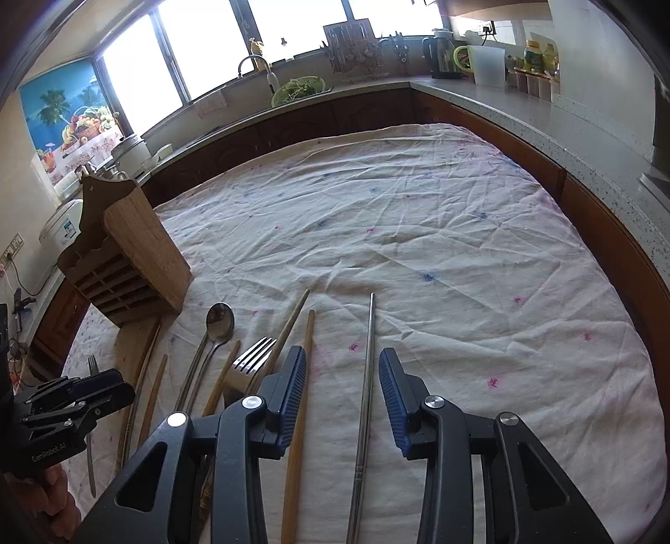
Estimate depth: the cloth-covered counter at (460, 234).
roughly 213mm
camera distance: the surface at (404, 185) less than the steel chopstick at (366, 376)?
no
Estimate the camera's range to the surface at (135, 223).
roughly 187mm
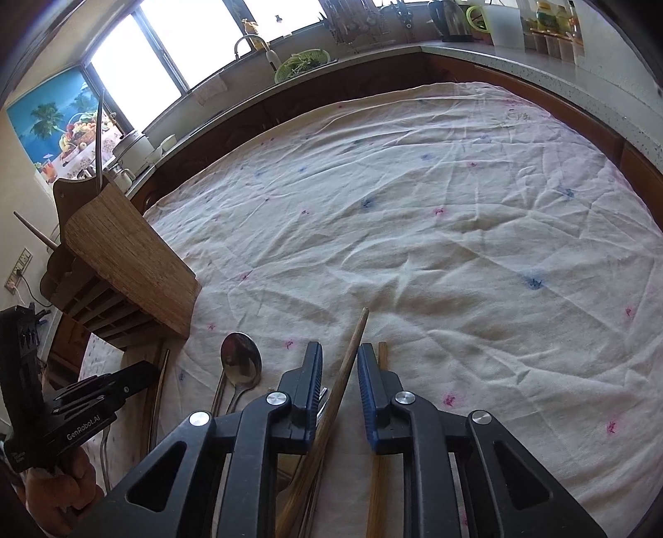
Estimate depth: the tablecloth at (455, 207).
roughly 159mm
camera distance: the spoon at (240, 363) less than the surface at (263, 326)?
yes
Estimate the camera's range to the surface at (419, 100).
roughly 275mm
